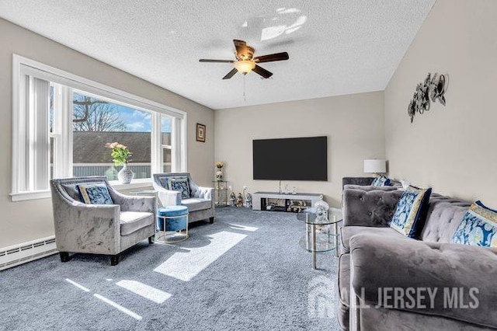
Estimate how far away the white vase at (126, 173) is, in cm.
387.7
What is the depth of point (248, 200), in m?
5.816
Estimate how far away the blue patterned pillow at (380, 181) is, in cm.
349.8
